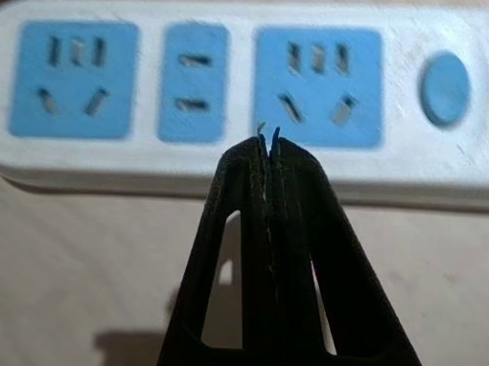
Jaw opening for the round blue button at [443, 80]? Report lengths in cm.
approximately 1.4 cm
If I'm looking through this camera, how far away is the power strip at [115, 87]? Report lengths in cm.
approximately 18.8 cm
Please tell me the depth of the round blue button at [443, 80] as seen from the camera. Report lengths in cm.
approximately 17.4 cm
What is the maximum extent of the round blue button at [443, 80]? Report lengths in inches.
approximately 0.9 in
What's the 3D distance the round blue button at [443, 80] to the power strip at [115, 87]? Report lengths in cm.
approximately 9.4 cm
